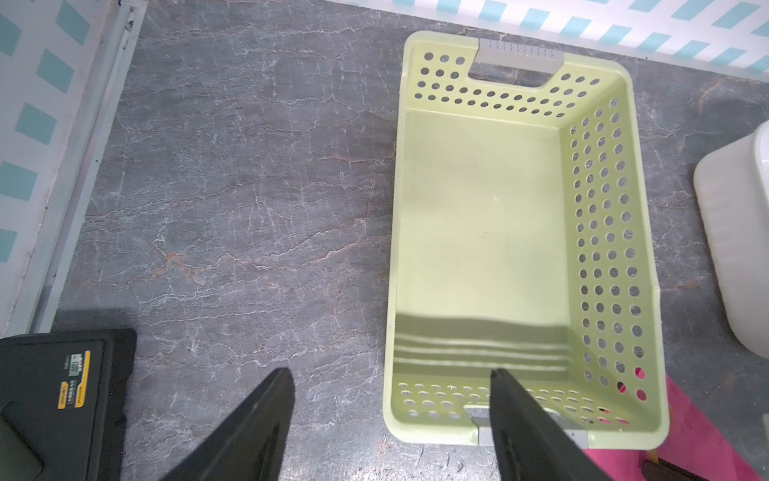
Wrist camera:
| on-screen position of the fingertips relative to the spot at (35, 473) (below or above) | above |
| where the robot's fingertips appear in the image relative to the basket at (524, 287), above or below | below |
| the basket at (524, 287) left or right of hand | right |
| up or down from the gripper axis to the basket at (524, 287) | down |
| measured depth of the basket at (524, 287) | 0.283 metres |
